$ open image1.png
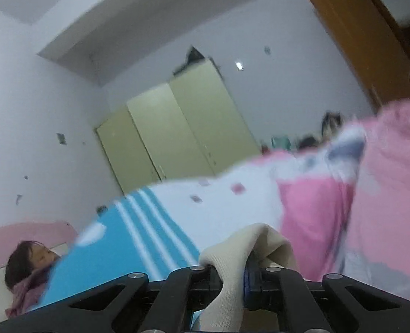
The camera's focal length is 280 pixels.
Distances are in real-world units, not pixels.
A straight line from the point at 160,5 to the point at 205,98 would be 1.13 meters long.
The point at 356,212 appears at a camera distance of 0.36 meters.
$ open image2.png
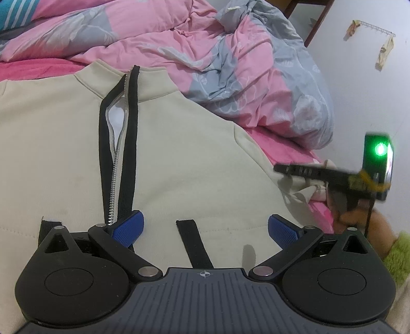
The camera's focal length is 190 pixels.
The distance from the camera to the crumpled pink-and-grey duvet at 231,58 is 0.40 meters.
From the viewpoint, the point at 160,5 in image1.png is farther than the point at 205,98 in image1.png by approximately 0.31 meters.
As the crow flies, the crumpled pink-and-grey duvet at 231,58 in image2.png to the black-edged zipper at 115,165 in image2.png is 0.37 meters.
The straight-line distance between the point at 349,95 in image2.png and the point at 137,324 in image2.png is 1.62 meters.
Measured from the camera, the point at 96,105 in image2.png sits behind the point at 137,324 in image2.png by 0.19 meters.
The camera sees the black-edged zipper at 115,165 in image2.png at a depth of 0.17 meters.
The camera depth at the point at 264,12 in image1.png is 2.15 meters.
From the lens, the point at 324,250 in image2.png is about 0.07 meters away.
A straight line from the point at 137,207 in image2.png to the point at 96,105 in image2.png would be 0.16 meters long.
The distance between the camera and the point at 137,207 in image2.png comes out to 0.14 meters.
